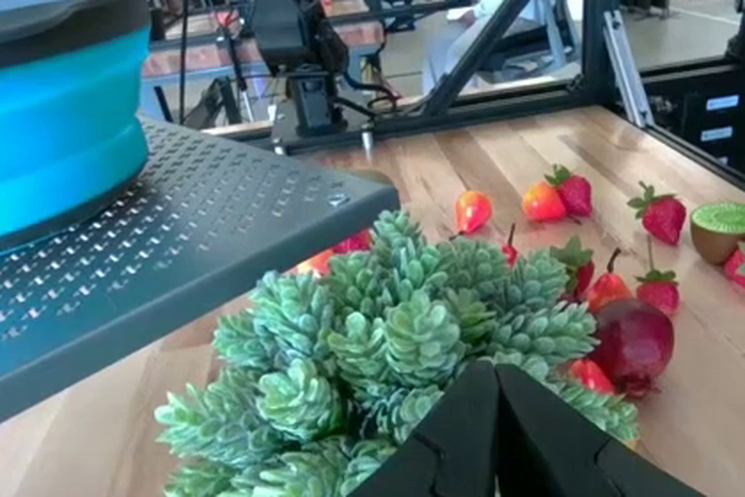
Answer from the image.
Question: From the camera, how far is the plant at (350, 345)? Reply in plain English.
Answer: The plant at (350, 345) appears at a camera distance of 16.7 cm.

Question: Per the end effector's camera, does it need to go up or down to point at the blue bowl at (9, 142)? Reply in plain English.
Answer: To point right at the blue bowl, the image-frame shift for the gripper is up.

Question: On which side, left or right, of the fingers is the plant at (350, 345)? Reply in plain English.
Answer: To center on the plant at (350, 345), the arm must translate left.

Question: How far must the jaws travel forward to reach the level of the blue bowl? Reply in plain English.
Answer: For the fingertips to be even with the blue bowl, the arm must advance 11.0 cm.

